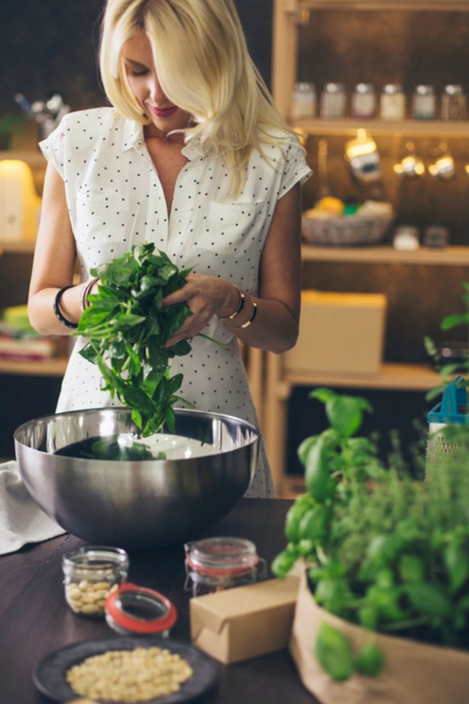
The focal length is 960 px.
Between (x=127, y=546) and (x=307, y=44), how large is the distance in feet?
9.92

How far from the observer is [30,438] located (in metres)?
1.44

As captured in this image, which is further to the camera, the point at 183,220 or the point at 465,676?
the point at 183,220

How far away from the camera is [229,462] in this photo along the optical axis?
123 cm

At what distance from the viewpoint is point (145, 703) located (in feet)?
2.83

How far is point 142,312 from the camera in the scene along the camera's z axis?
127 centimetres

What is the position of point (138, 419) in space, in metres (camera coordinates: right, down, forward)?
(-0.14, 0.10, 1.38)

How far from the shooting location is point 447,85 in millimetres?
3780

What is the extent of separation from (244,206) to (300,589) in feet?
3.23

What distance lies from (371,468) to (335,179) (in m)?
3.04

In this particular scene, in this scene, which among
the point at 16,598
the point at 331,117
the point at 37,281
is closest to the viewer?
the point at 16,598

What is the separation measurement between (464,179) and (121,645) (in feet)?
10.6

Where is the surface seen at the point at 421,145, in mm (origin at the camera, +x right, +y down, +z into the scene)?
(748, -825, 3830)

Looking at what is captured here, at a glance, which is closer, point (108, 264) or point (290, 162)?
point (108, 264)

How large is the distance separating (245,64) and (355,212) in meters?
1.93

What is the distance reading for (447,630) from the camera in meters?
0.85

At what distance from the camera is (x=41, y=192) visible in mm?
4152

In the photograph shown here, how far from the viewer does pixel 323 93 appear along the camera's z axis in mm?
3668

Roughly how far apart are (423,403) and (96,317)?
2944 mm

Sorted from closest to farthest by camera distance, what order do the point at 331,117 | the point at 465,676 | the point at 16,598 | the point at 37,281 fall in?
the point at 465,676, the point at 16,598, the point at 37,281, the point at 331,117

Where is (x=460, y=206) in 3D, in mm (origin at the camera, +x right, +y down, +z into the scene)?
(912, -586, 3860)

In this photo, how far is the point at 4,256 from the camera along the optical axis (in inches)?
166

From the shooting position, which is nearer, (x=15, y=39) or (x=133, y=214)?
(x=133, y=214)
